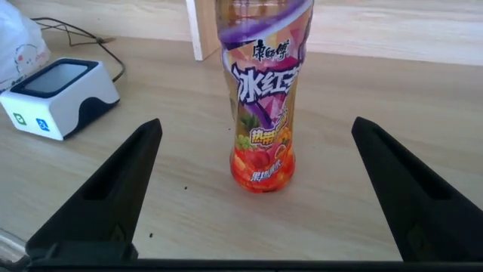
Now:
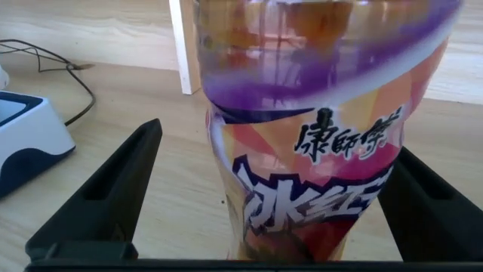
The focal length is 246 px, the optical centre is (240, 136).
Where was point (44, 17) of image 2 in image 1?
out of view
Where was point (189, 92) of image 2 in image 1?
[201, 59]
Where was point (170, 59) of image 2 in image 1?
[182, 31]
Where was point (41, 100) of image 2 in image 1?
[97, 62]
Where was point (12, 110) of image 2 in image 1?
[78, 71]
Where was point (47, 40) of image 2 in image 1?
[73, 17]
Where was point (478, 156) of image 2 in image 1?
[416, 98]
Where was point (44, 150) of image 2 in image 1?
[101, 99]
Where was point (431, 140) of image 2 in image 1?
[385, 88]
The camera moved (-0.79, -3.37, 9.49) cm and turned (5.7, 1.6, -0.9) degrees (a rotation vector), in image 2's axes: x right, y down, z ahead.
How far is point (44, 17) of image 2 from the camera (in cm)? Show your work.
In image 1: out of view, so can't triangulate
Depth ≈ 51.9 cm
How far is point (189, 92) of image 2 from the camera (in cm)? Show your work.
In image 1: (201, 59)
Lens distortion: small
Without the rotation = (201, 59) rotated by (-5.7, -1.6, 0.9) degrees = (196, 84)
Shift in y = 84 - 92 = -8 px, too small to triangulate
Depth ≈ 35.5 cm
